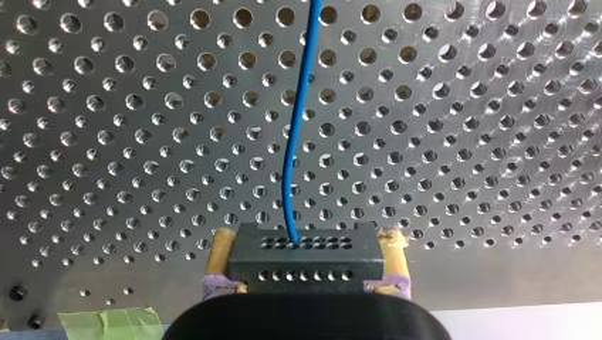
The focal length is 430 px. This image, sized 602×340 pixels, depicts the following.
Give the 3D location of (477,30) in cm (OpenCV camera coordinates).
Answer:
(8.5, -7.4, 20.9)

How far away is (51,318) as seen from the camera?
0.310 meters

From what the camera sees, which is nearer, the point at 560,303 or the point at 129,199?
the point at 129,199

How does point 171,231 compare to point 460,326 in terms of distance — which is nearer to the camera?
point 171,231

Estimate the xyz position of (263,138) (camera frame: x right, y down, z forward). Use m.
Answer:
(-0.022, -0.024, 0.237)

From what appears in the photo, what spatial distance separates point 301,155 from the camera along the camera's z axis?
0.244 meters

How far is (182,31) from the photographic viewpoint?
203mm

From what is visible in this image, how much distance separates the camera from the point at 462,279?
30.8cm

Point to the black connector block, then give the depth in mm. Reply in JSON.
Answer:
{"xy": [305, 272], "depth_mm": 109}

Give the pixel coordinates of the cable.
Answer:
(296,142)

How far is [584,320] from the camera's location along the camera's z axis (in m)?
0.344

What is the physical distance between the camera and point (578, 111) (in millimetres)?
236

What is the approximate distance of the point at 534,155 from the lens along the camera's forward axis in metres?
0.252

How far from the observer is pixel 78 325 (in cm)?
31.5

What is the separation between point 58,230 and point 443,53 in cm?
24.8

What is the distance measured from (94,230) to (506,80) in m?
0.254

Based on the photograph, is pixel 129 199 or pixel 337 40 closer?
pixel 337 40

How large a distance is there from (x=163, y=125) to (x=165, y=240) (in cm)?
8.2
